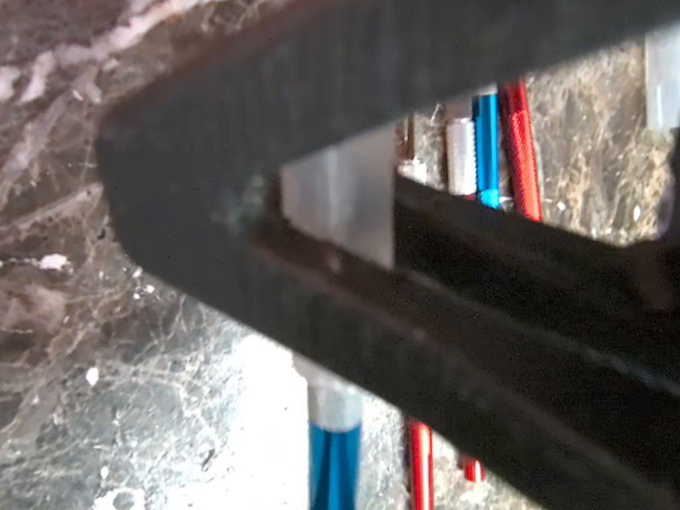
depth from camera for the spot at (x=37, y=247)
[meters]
0.120 m from the camera.

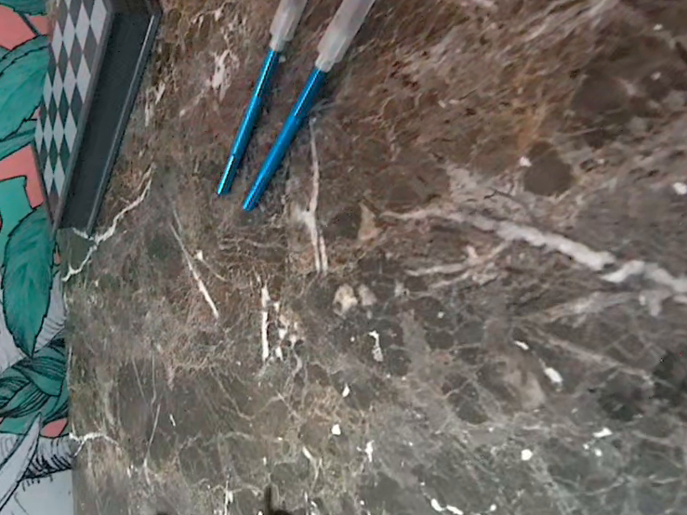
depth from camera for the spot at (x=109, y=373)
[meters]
0.558 m from the camera.

